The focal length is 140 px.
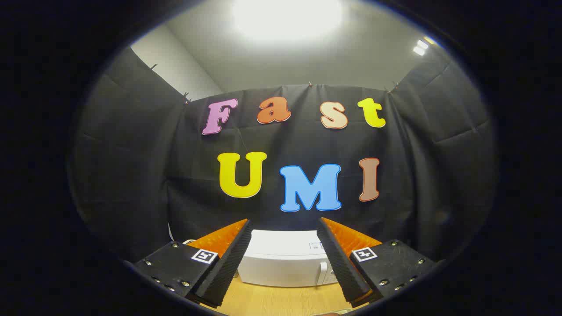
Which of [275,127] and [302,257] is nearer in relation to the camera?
[302,257]

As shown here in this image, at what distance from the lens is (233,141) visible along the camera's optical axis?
2.706 feet

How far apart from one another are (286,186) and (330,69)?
1908mm

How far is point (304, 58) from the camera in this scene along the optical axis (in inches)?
55.80

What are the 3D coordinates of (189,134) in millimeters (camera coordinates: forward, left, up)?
(854, 689, 245)

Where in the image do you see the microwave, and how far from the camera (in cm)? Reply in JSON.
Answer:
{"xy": [285, 259], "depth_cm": 35.4}

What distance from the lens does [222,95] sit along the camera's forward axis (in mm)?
934

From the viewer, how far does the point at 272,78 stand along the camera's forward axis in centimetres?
183.7

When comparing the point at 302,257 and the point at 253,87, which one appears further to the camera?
the point at 253,87

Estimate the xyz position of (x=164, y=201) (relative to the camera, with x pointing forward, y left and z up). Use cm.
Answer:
(68.2, 80.9, -29.1)

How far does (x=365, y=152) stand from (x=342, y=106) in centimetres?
36.5

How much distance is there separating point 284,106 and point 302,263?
0.93 m

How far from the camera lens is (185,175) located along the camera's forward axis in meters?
0.77

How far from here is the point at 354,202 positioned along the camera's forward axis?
0.69 metres

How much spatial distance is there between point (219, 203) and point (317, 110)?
86.0 cm

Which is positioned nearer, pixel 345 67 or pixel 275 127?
pixel 275 127

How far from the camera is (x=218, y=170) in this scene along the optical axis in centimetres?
78.1

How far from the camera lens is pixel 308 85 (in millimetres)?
880
